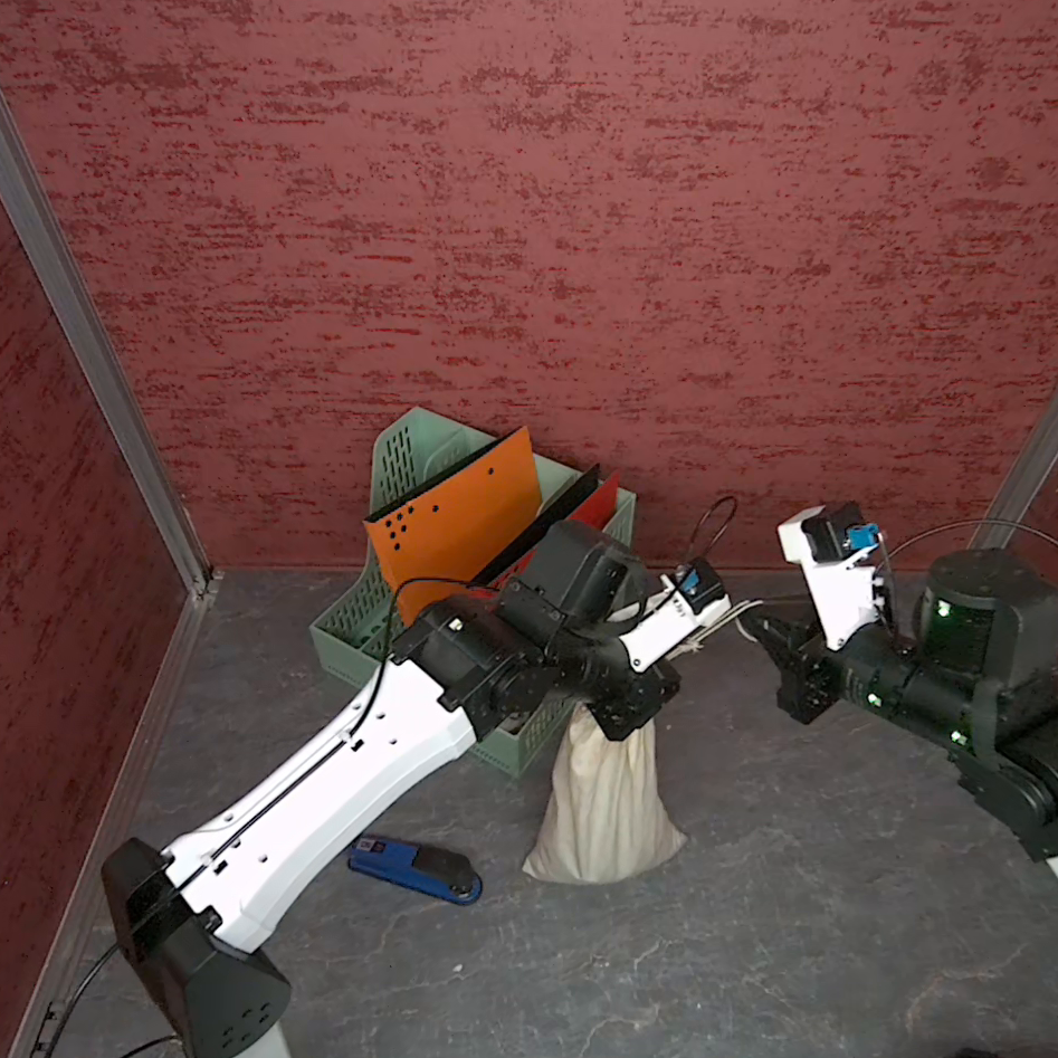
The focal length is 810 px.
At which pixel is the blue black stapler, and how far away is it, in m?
(448, 876), 0.924 m
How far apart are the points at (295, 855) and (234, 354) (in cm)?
76.6
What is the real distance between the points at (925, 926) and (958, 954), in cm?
4.0
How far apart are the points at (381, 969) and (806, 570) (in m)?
0.62
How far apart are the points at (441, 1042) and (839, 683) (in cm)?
55.3
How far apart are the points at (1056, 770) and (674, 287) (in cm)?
69.3
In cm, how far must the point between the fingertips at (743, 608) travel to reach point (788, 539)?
10.4
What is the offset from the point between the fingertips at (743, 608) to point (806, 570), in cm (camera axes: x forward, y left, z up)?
-10.3, -1.7, 2.0
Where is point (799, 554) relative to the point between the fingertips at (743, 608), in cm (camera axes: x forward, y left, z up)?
-10.6, -1.1, 3.0
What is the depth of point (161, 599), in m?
1.20
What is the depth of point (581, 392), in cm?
102.8
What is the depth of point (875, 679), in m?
0.53
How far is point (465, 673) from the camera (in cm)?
48.5
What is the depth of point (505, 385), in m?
1.02
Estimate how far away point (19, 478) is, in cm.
85.6
